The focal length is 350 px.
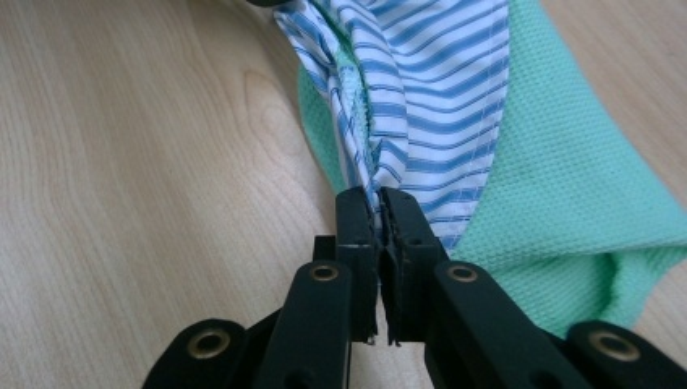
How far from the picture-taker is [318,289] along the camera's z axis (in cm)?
6.4

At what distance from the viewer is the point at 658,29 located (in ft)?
0.658

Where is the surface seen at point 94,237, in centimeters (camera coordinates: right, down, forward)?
(-8.4, 1.5, 11.9)

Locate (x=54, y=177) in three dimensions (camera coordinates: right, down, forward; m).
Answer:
(-0.102, -0.006, 0.124)

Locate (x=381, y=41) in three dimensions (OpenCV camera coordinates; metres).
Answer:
(0.013, -0.051, 0.116)

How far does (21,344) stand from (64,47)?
0.113 meters

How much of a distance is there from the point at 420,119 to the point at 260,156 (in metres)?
0.062

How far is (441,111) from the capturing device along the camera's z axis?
125 mm

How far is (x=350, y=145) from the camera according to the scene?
0.093 metres

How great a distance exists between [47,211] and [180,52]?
7.9cm

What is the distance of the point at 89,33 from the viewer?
0.147 metres

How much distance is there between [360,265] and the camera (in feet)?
0.245

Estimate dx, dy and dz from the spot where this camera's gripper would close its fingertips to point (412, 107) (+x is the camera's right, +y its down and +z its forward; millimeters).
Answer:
(16, -37, 14)

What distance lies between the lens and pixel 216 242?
12.3cm

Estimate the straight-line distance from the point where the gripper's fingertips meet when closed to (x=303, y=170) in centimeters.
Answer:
3.8

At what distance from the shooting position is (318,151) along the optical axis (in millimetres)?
138

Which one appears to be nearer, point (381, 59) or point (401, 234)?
point (401, 234)

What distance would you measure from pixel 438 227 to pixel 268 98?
0.290 ft

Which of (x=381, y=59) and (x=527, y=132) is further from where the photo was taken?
(x=527, y=132)

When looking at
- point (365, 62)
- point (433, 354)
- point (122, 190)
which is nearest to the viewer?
point (433, 354)

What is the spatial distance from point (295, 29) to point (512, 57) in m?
0.086

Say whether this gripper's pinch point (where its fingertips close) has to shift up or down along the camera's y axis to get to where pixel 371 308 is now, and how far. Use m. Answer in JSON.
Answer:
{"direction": "down", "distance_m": 0.018}

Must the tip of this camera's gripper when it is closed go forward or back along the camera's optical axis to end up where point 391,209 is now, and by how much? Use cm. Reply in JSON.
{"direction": "back", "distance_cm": 2.6}

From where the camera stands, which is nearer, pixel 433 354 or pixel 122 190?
pixel 433 354

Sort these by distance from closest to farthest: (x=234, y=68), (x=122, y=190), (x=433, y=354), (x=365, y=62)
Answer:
(x=433, y=354)
(x=365, y=62)
(x=122, y=190)
(x=234, y=68)

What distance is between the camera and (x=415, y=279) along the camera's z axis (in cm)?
7.4

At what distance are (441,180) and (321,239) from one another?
0.161ft
